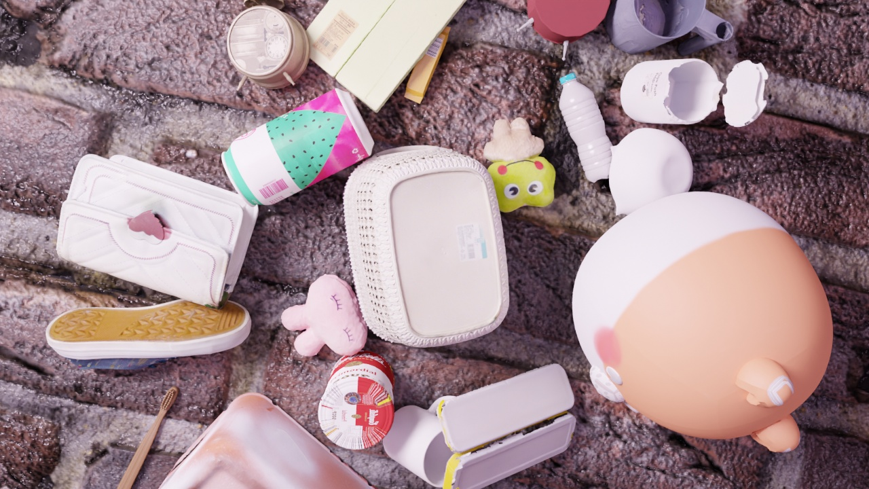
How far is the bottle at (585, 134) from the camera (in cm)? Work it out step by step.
Endpoints: (566, 74), (606, 179)
Actual size ≈ 14.1 cm
Size in the image = √((606 − 566)² + (179 − 74)²) = 112 px
Focal length ≈ 620 px
Depth = focal length × actual size / size in the image = 620 × 14.1 / 112 = 78.1 cm
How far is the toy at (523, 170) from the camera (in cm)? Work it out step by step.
Endpoints: (518, 117), (518, 208)
Actual size ≈ 11.5 cm
Size in the image = 208 − 117 = 91 px
Depth = focal length × actual size / size in the image = 620 × 11.5 / 91 = 78.4 cm
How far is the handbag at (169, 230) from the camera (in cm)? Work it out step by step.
Endpoints: (66, 197), (245, 257)
Actual size ≈ 22.5 cm
Size in the image = √((245 − 66)² + (257 − 197)²) = 189 px
Depth = focal length × actual size / size in the image = 620 × 22.5 / 189 = 73.8 cm
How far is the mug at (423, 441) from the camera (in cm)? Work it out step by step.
Endpoints: (440, 397), (440, 487)
Actual size ≈ 11.4 cm
Size in the image = 487 − 397 = 90 px
Depth = focal length × actual size / size in the image = 620 × 11.4 / 90 = 78.5 cm
